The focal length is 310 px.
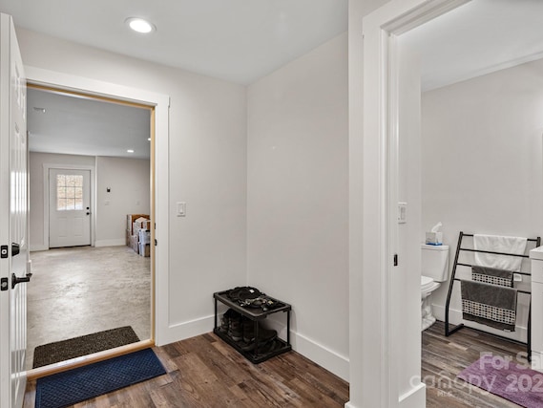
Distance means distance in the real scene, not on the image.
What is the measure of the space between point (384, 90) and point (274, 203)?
1513mm

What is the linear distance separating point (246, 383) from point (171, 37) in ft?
8.10

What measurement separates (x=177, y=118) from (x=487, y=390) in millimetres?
3070

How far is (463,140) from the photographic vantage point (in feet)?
10.2

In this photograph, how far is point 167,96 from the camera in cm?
269

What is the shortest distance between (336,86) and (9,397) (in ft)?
8.05

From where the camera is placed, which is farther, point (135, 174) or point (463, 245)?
point (135, 174)

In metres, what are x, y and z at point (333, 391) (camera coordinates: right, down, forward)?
(0.40, 1.22, 2.04)

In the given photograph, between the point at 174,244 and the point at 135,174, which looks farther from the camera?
the point at 135,174

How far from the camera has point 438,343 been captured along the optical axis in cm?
275

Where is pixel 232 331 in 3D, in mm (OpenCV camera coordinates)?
(-342, 1111, 2742)

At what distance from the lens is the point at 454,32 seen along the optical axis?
218 centimetres

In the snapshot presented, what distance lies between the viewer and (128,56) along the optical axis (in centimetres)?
252

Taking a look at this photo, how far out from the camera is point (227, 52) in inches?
96.7

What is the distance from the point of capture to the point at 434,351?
8.57 feet

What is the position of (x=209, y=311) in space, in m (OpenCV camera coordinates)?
(-0.59, 1.01, 2.97)

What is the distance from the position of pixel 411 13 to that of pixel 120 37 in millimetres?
1913

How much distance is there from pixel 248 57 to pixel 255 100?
0.55m

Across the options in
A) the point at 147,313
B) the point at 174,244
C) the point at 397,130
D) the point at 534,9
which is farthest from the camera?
the point at 147,313

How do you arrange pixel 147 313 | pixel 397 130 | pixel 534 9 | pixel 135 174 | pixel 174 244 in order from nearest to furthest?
pixel 397 130, pixel 534 9, pixel 174 244, pixel 147 313, pixel 135 174

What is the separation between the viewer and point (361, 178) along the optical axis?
1.68m

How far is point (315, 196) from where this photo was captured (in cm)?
244
